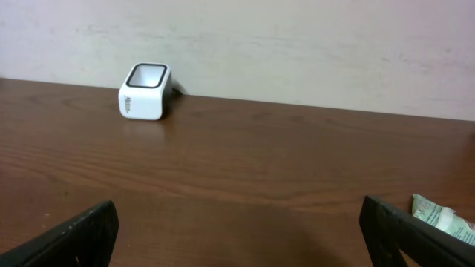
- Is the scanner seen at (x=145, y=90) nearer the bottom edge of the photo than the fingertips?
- Nope.
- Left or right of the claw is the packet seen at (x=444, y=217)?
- Confirmed: right.
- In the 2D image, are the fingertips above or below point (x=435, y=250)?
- In the 2D image, the fingertips are above point (x=435, y=250).
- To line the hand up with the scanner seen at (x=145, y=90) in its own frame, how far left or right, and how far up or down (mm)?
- It's 179 millimetres left and 50 millimetres down in the gripper's frame.
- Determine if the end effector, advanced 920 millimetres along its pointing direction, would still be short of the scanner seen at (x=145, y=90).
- Nope
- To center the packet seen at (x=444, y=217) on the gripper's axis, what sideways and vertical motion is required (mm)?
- To line the gripper up with the packet seen at (x=444, y=217) in its own frame, it should move 260 millimetres right and 149 millimetres down.
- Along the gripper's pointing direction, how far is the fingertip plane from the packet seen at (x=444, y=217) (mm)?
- 157 millimetres more.
